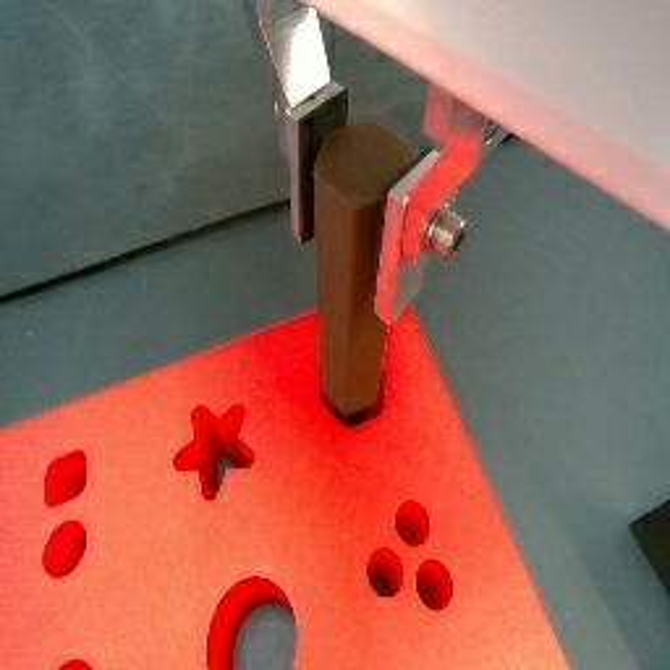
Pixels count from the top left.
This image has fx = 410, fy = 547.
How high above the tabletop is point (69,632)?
It's 0.049 m up.

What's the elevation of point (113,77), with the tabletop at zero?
Its height is 0.076 m.

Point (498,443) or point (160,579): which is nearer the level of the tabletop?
Point (498,443) is lower.

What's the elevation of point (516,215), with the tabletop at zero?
It's 0.000 m up.

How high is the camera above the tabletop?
The camera is at 0.231 m.

